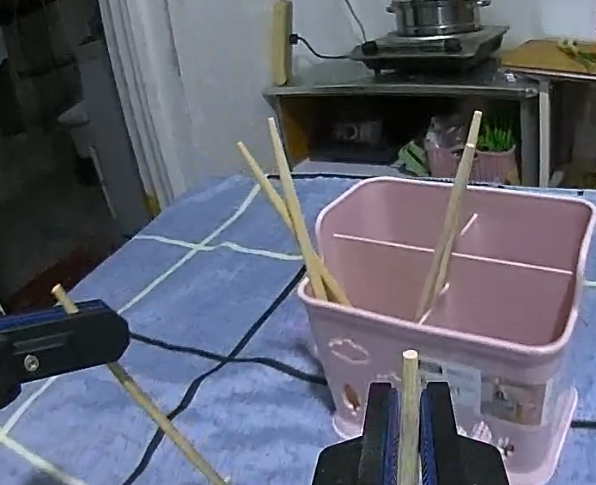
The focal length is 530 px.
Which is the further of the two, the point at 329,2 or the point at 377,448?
the point at 329,2

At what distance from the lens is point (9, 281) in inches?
92.21

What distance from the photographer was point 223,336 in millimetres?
447

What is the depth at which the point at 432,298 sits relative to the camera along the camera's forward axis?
27.5 centimetres

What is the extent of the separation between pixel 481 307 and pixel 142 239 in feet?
1.633

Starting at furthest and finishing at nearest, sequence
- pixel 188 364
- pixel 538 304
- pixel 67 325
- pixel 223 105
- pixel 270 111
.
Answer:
pixel 270 111, pixel 223 105, pixel 188 364, pixel 538 304, pixel 67 325

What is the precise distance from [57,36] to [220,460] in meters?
3.280

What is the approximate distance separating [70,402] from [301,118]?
4.064 ft

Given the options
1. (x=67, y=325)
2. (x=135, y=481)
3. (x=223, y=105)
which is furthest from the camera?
(x=223, y=105)

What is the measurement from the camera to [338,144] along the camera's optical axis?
1.540m

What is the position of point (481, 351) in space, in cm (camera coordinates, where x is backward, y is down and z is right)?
(-22.7, 5.0, 8.3)

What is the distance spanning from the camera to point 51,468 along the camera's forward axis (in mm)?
349

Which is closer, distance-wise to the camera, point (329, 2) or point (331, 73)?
point (331, 73)

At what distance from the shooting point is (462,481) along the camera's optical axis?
79 mm

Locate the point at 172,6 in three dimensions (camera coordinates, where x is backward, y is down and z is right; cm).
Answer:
(-115.7, -55.7, -32.1)

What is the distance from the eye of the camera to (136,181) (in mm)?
1919

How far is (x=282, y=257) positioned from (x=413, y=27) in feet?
3.228

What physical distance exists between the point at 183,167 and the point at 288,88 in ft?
1.167

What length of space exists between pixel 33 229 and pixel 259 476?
9.730 ft

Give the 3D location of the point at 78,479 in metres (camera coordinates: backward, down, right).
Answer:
(-0.336, 0.166, -0.168)

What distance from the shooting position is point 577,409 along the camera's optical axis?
0.963 ft

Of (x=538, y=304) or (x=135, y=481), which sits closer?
(x=538, y=304)

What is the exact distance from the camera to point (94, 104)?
1931 mm
